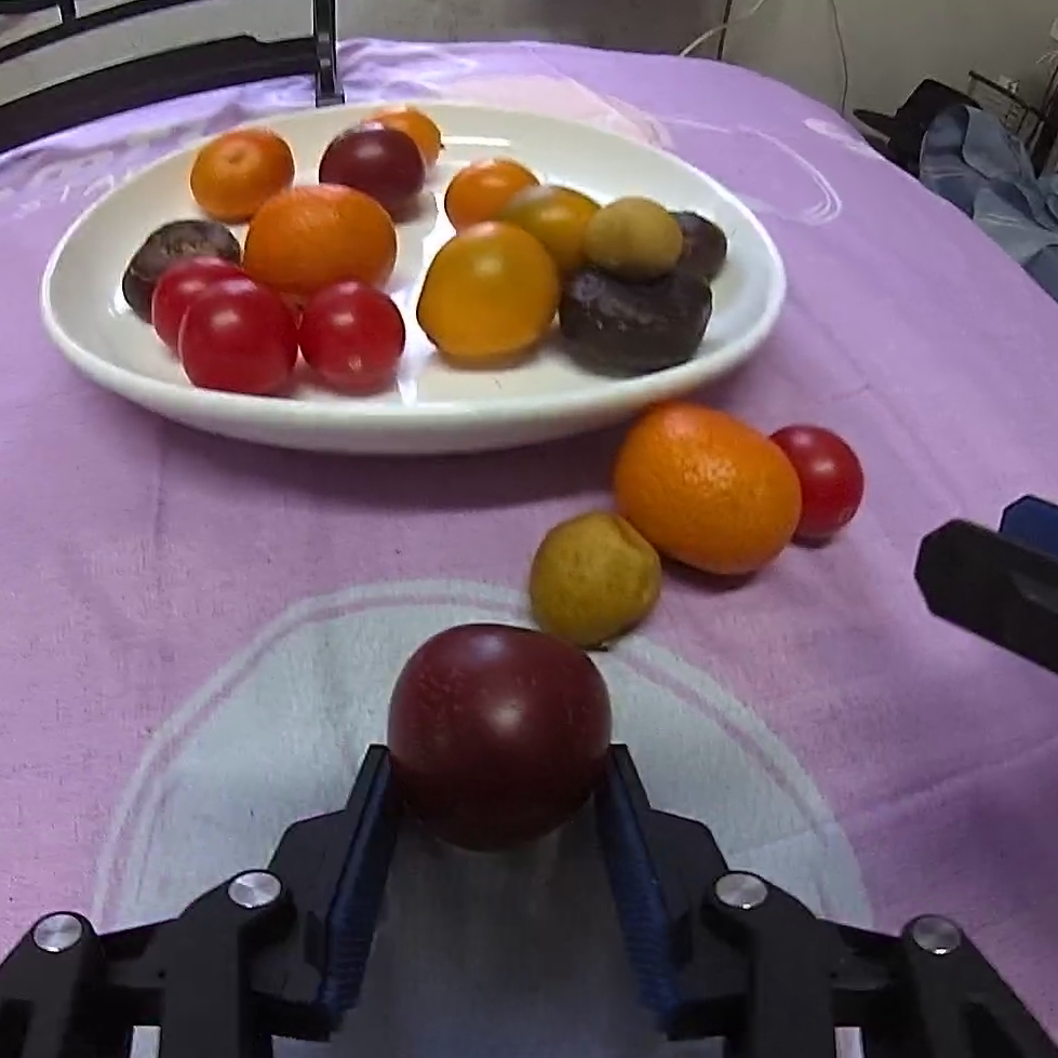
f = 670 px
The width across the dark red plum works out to 3.7 centimeters.
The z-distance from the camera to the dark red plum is 9.9 centimeters.
